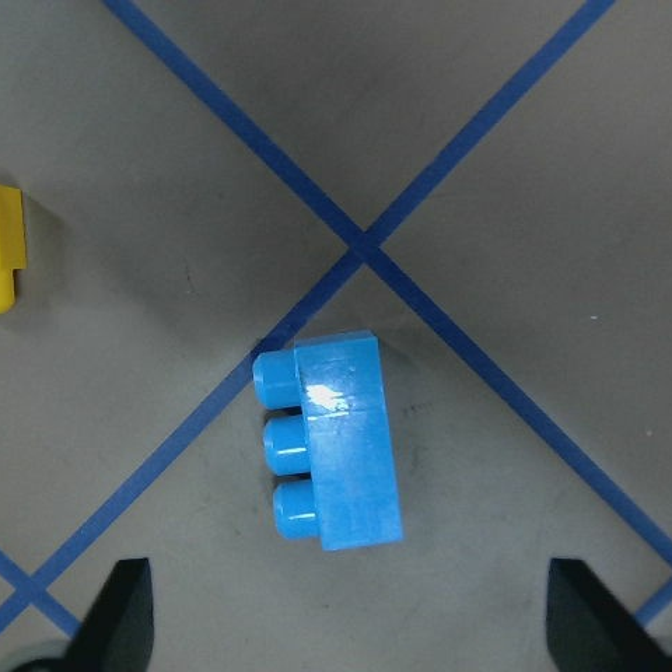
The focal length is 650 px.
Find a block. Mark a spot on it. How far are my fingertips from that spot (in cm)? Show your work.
Where the fingertips would meet: pixel (353, 571), depth ≈ 16.0 cm
Block: pixel (335, 441), depth ≈ 29.0 cm
Forward = object depth - fingertip depth = 29.0 - 16.0 = 13.0 cm
Right of the fingertips ≈ 0.2 cm
Down from the fingertips ≈ -1.1 cm
Straight-line distance = sqrt(forward^2 + right^2 + down^2) = sqrt(13.0^2 + 0.2^2 + (-1.1)^2) = 13.0 cm
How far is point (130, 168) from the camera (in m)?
0.307
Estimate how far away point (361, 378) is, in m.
0.288
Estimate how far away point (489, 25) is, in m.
0.303
